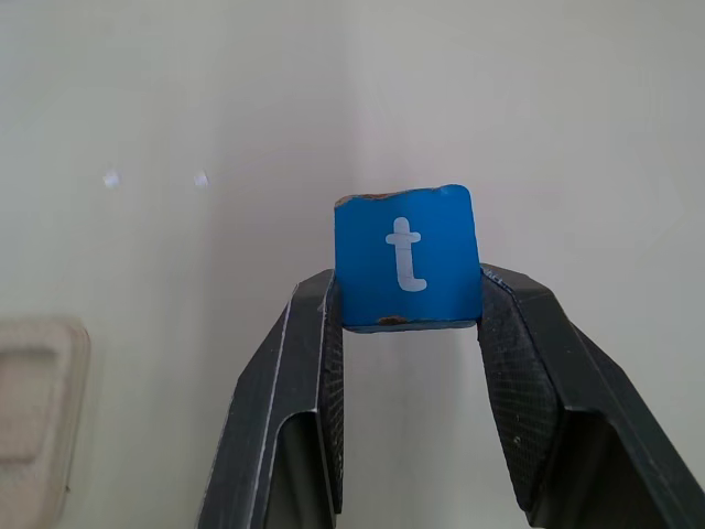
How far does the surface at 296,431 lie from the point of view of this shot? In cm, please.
In this image, the depth of the surface at 296,431 is roughly 6.0 cm.
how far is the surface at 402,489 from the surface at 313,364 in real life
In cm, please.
From the surface at 313,364 to the surface at 402,489 it is 4.8 cm.
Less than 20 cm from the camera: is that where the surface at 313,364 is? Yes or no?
Yes.
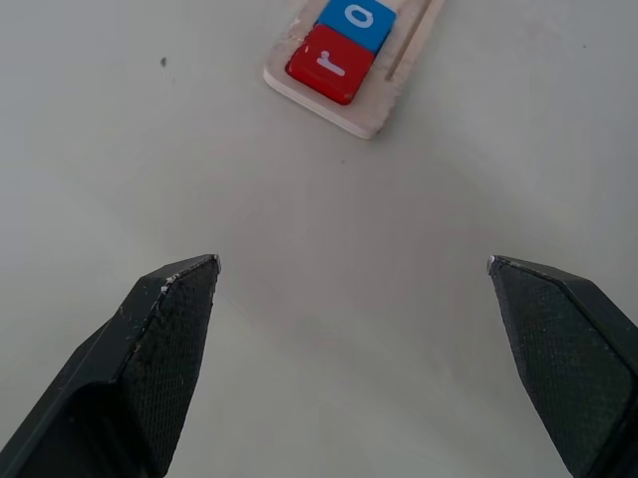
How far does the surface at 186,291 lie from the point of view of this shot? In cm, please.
In this image, the depth of the surface at 186,291 is roughly 7.9 cm.
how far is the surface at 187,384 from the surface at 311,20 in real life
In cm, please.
From the surface at 311,20 to the surface at 187,384 it is 17.6 cm.
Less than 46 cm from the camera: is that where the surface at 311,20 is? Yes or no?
Yes.
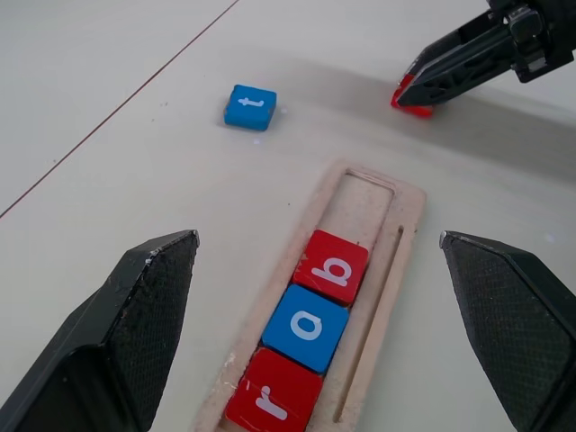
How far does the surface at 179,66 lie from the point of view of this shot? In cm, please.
In this image, the depth of the surface at 179,66 is roughly 27.1 cm.
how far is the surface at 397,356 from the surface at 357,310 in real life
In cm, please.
From the surface at 357,310 to the surface at 397,356 it is 2.7 cm.
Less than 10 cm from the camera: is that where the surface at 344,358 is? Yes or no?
No.
